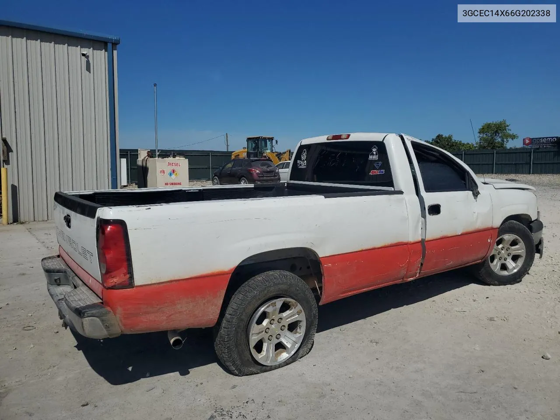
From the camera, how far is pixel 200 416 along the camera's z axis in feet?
9.39

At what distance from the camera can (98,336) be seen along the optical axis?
9.05 feet

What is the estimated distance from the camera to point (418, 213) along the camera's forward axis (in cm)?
419

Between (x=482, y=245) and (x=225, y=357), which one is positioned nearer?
(x=225, y=357)

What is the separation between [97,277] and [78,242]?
55cm

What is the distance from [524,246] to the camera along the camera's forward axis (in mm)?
5543

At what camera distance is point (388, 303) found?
16.4 feet

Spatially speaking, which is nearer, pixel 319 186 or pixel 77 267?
pixel 77 267

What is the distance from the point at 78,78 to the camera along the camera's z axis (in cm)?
1145

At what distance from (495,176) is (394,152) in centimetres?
3285

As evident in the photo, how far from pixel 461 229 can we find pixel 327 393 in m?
2.46

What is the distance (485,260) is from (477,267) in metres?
0.13

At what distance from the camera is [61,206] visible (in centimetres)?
371

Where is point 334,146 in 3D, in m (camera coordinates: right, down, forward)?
(0.62, -0.73, 4.96)

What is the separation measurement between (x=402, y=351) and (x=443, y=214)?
147cm

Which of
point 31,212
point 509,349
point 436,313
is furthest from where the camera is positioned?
point 31,212

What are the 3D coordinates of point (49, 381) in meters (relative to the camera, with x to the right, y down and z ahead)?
(-1.76, 1.31, 3.30)

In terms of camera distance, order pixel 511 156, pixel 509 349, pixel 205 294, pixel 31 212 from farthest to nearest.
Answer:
pixel 511 156 > pixel 31 212 > pixel 509 349 > pixel 205 294

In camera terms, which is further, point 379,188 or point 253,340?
point 379,188

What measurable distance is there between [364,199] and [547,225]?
313 inches

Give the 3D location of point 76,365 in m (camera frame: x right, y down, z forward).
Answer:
(-1.68, 1.28, 3.56)

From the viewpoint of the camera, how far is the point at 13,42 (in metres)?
10.5

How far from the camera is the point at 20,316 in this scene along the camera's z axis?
4.56m
